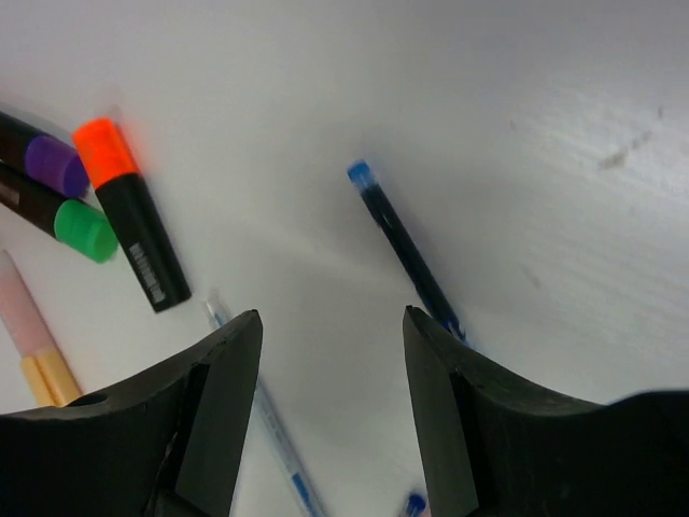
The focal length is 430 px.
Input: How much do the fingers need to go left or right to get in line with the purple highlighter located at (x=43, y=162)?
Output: 16.2 centimetres to the left
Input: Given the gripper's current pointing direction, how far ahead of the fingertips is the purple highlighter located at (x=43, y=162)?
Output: 11.1 centimetres
